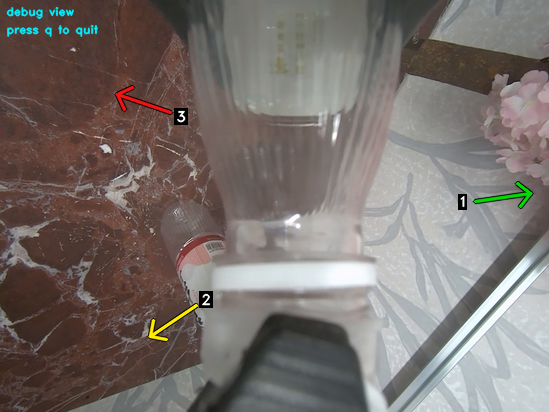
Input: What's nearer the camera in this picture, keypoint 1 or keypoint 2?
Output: Keypoint 1.
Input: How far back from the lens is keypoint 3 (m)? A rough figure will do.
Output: 0.27 m.
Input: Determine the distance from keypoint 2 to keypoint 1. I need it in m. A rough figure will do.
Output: 0.78 m.
